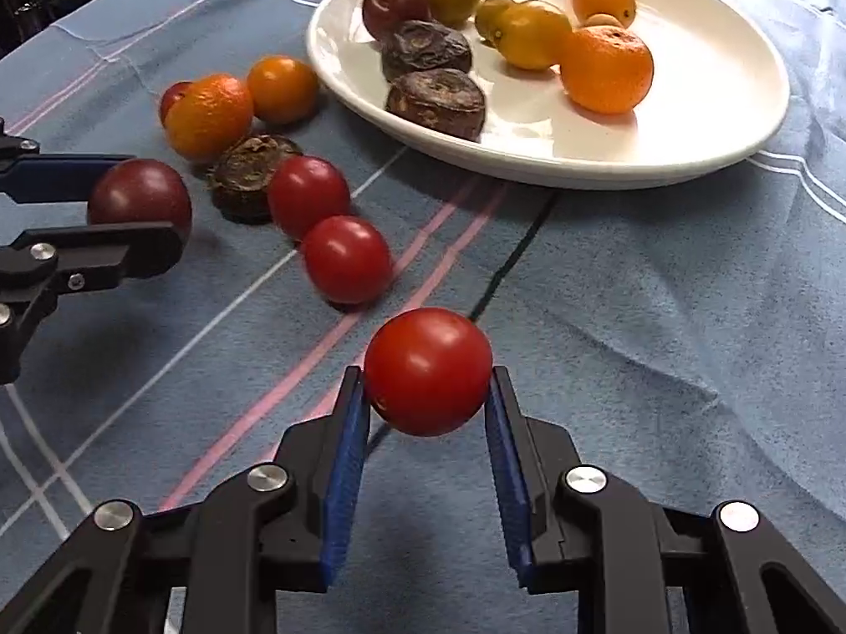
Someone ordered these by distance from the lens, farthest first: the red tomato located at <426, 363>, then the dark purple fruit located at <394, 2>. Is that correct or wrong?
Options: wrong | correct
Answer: wrong
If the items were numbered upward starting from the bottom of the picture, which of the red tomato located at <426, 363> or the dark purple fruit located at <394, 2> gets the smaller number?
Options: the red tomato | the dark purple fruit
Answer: the red tomato
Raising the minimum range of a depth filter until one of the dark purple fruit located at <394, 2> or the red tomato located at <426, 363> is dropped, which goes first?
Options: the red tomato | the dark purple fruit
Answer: the red tomato
